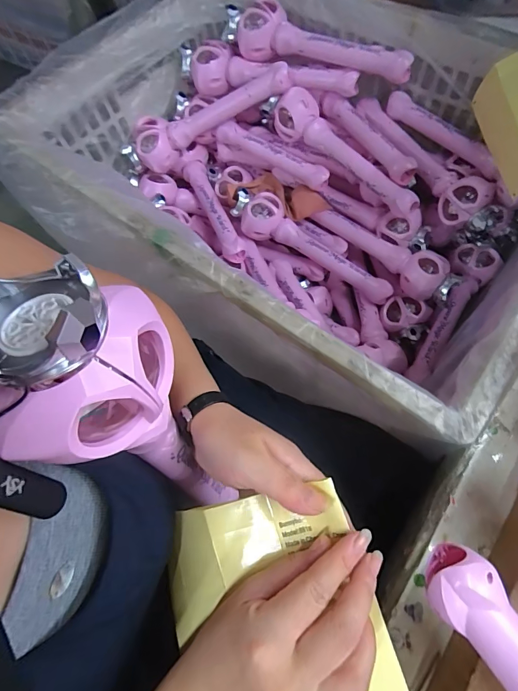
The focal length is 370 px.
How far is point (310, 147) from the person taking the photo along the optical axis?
73.7 centimetres

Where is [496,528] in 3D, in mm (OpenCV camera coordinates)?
(220, 166, 342)

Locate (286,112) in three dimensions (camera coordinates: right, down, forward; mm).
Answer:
(58, -456, 701)

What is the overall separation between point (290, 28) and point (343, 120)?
189 mm

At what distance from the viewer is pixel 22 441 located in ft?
0.59

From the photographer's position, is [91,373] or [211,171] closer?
[91,373]

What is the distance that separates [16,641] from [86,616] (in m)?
0.04

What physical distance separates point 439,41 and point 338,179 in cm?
27.5

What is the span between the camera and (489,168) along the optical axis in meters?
0.64

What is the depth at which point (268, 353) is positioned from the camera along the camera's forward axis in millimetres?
584

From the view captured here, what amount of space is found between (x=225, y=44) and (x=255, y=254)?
16.79 inches

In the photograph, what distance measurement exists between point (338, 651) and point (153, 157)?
0.82m

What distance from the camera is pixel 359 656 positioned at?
0.21 m

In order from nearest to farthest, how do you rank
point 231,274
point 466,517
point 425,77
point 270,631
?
point 270,631
point 466,517
point 231,274
point 425,77

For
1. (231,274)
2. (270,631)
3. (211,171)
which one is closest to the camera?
(270,631)

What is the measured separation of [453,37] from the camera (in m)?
0.59

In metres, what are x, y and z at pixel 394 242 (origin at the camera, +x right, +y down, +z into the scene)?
(0.267, -0.205, 0.707)

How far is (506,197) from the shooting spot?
634 mm

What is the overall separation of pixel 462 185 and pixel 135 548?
2.405 ft

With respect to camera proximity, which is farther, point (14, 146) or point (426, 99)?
point (426, 99)

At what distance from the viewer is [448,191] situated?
66.2cm

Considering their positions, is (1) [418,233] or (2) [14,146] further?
(1) [418,233]

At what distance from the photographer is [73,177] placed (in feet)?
1.73
